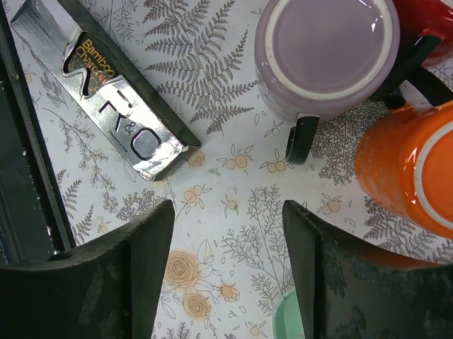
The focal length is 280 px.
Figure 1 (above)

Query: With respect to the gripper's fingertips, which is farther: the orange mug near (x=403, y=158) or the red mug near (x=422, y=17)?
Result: the red mug
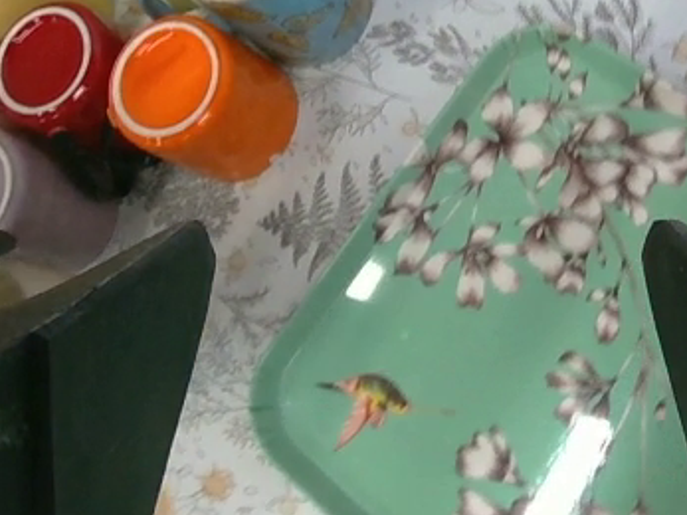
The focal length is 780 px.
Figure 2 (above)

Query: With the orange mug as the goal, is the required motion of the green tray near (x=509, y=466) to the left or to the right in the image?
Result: left
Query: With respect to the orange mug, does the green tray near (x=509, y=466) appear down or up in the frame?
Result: down
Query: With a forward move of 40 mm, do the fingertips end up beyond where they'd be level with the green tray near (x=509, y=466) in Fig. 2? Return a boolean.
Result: false
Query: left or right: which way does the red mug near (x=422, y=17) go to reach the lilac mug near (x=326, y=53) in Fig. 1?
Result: left
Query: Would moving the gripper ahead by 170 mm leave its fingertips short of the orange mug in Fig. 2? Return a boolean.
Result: true
